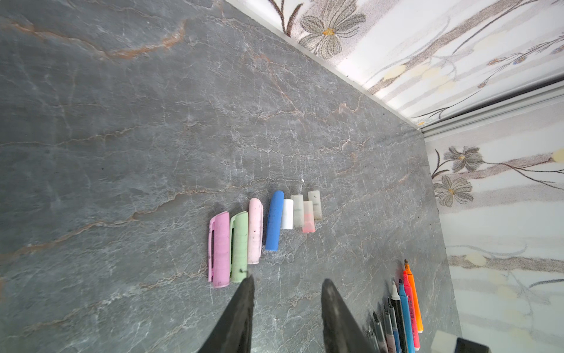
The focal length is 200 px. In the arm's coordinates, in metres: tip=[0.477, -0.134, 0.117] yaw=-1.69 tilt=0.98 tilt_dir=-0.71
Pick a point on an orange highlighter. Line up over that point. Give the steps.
Orange highlighter: at (408, 271)
Going straight down, the gripper lands at: (212, 267)
Gap right in the picture ≈ 0.386 m
Gap up in the picture ≈ -0.038 m
Picture right, in the arm's axes = (cos(yaw), sin(yaw)) = (cos(-1.69), sin(-1.69)) = (-0.119, -0.993)
Picture up, in the arm's axes = (-sin(yaw), cos(yaw)) = (0.993, -0.119)
Move = gap right · picture right + gap up · picture up = 0.386 · (-0.119, -0.993) + (-0.038) · (0.993, -0.119) = (-0.084, -0.379) m
Target = tip + move = (0.477, -0.134) + (-0.084, -0.379) = (0.393, -0.513) m
Length of the move = √((-0.084)² + (-0.379)²) = 0.388 m
Already lined up (within 0.02 m)? 0.388 ≥ 0.02, so no
